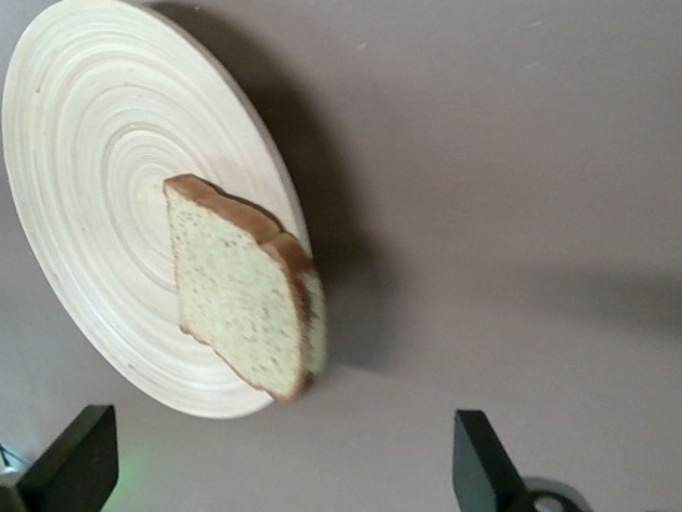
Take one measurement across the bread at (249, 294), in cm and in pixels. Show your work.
Real size: about 11.1 cm
Opposite edges: (238, 199), (260, 388)
Apparent size = sqrt((260 - 238)^2 + (388 - 199)^2) = 190 px
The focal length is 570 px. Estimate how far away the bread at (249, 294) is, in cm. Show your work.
Distance from the camera = focal length * real size / apparent size = 570 * 11.1 / 190 = 33.3 cm
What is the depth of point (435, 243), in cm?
30.7
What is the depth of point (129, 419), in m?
0.588
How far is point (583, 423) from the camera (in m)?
0.295
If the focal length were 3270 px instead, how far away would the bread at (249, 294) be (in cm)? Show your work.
Distance from the camera = focal length * real size / apparent size = 3270 * 11.1 / 190 = 191.0 cm
